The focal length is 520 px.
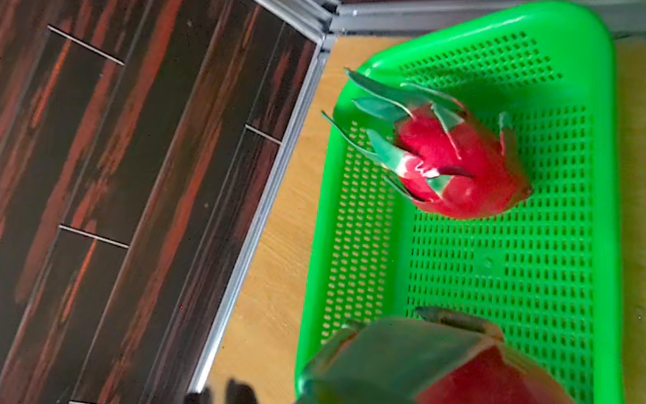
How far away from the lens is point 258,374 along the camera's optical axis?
0.72 metres

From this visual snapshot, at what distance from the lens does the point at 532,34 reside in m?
0.48

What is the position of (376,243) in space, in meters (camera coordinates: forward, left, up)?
(0.602, -0.050, -0.037)

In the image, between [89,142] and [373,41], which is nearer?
[89,142]

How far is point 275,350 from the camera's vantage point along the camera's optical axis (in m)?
0.71

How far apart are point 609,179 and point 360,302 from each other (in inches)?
10.28

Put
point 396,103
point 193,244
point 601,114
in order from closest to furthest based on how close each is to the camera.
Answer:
1. point 601,114
2. point 396,103
3. point 193,244

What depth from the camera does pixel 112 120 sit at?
0.69 metres

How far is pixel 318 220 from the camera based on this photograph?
1.868 feet

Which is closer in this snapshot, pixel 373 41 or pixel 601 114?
pixel 601 114

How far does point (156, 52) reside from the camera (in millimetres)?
702

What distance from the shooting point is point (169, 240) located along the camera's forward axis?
794 millimetres

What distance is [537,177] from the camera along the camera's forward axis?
20.83 inches

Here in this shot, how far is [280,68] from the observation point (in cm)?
84.2

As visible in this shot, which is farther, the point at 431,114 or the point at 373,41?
the point at 373,41

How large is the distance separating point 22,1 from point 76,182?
0.24 metres

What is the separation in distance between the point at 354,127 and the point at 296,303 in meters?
0.25

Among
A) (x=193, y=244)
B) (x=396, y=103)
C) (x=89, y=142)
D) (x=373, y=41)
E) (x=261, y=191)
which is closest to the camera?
(x=396, y=103)

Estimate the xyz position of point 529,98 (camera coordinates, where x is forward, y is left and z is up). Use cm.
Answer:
(54.7, -18.7, 9.6)

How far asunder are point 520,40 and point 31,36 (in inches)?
21.55

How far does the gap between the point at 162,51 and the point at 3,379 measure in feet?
1.59

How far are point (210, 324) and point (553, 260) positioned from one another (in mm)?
552

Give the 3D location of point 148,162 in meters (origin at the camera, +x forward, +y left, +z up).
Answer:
(0.738, 0.257, 0.053)
